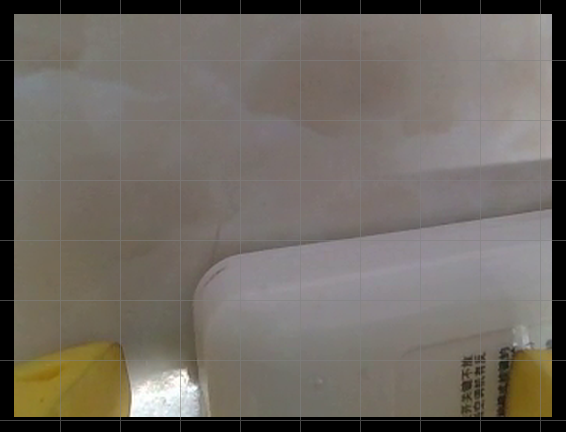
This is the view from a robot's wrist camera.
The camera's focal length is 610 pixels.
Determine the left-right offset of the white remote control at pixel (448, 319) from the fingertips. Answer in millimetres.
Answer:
right: 19 mm
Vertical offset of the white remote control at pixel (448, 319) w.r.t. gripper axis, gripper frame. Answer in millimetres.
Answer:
up: 11 mm
